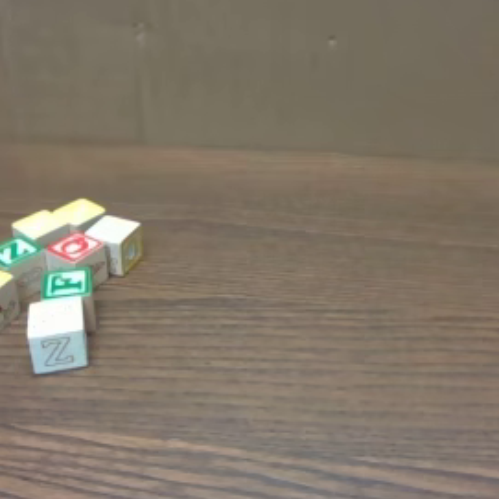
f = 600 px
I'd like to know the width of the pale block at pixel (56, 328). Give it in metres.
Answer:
0.031
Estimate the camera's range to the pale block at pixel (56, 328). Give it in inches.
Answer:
13.2
